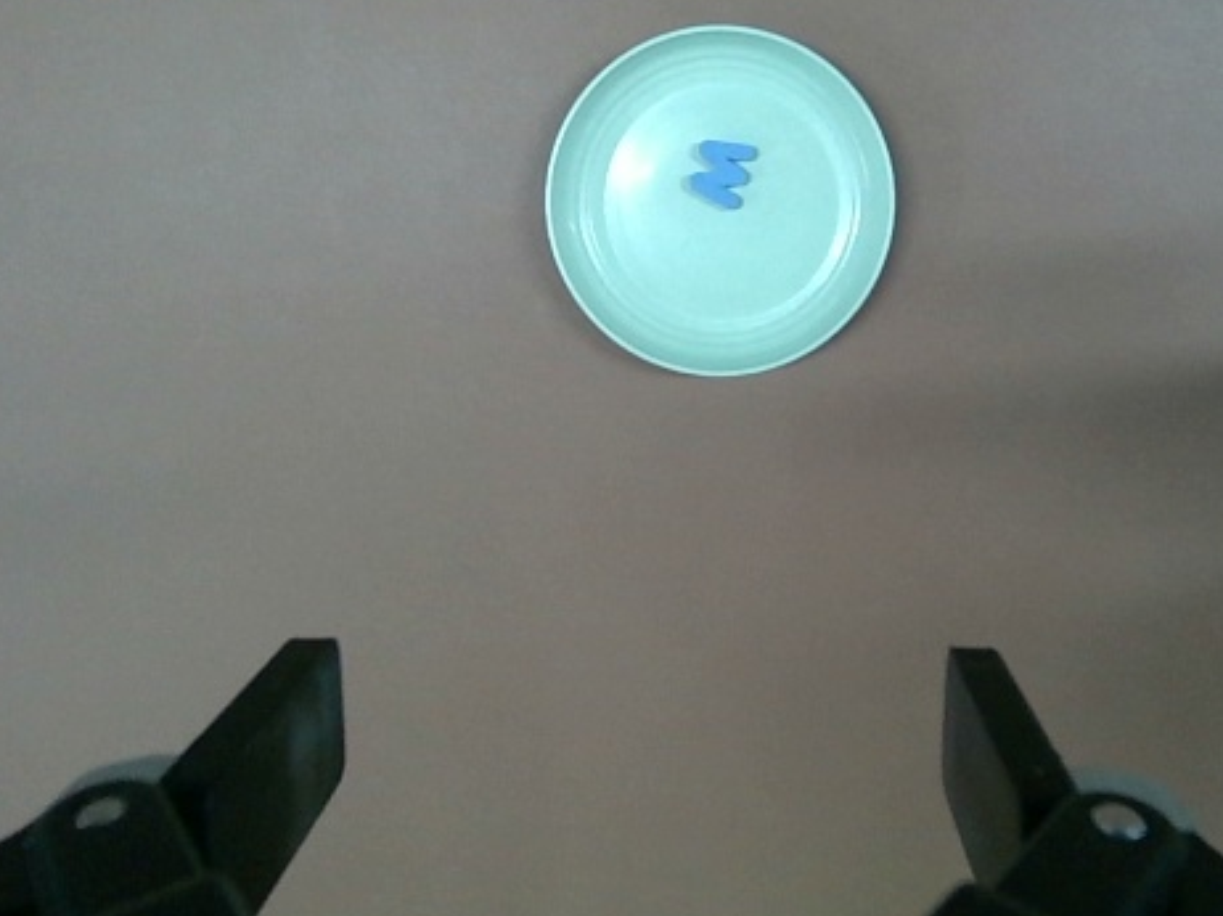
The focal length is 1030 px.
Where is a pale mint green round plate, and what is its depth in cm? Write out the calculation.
Position in the image: (835, 287)
Endpoints: (543, 202), (896, 202)
Size in the image = 896 - 543 = 353 px
Physical size ~ 20.1 cm
Depth = focal length * physical size / size in the image = 1030 * 20.1 / 353 = 58.6 cm
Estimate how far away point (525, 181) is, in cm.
61.0
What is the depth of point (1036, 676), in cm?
64.4
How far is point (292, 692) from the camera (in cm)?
13.3
